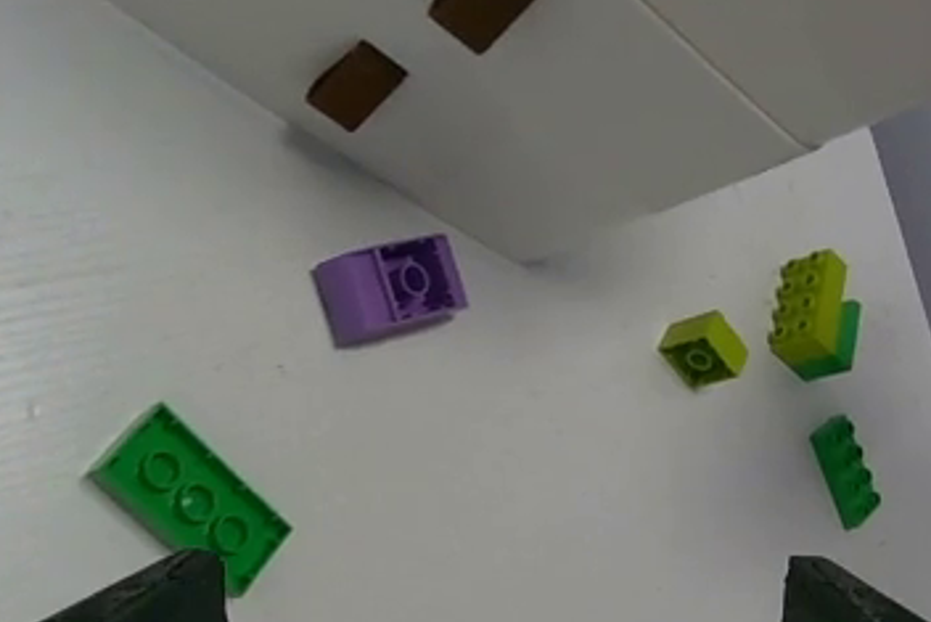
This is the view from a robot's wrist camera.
Of the yellow-green lego at (x=699, y=345) and the green brick at (x=160, y=469), is the green brick at (x=160, y=469) the one that isn't nearer the camera? no
Was the camera aimed too far right to have the yellow-green lego at (x=699, y=345) centred? no
If I push the green brick at (x=160, y=469) from its right side, will it move away from the centre or toward the centre of the photo? away from the centre
Would it be wrong to deny that the green brick at (x=160, y=469) is to the right of the yellow-green lego at (x=699, y=345), from the camera's perspective? no
A rangefinder aimed at the yellow-green lego at (x=699, y=345) accidentally measured the green brick at (x=160, y=469) instead. Is the resulting reading for the yellow-green lego at (x=699, y=345) too high or too low? too low
